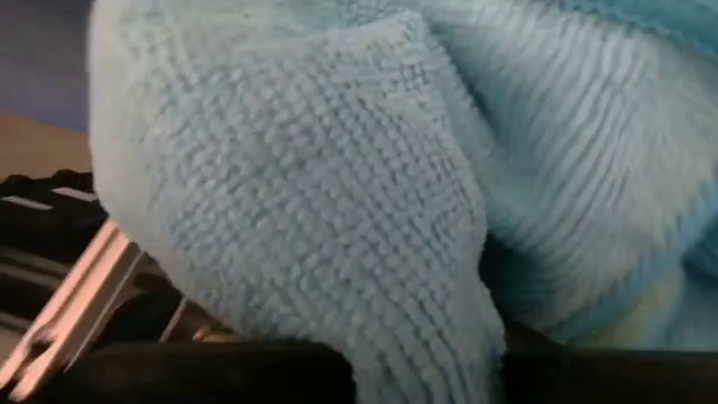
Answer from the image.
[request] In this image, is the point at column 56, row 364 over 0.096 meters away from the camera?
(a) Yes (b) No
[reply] (a)
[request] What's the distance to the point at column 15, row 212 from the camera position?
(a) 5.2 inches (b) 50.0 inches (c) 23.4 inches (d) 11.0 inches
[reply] (d)
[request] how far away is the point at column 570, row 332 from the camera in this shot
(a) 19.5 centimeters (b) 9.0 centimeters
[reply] (b)
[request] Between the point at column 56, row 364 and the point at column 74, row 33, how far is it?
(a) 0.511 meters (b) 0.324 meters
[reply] (a)
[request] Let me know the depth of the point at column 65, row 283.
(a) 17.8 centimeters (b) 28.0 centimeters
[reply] (a)
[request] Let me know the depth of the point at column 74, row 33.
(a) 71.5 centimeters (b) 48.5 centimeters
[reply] (b)
